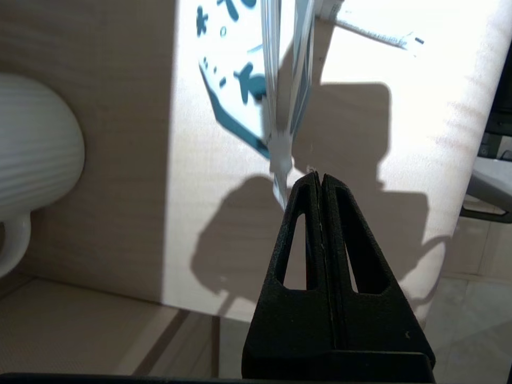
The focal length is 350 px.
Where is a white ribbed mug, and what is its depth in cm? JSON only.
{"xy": [15, 137], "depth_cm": 19.1}
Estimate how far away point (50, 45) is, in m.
0.230
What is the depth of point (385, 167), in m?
0.223
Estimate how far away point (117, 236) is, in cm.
26.1
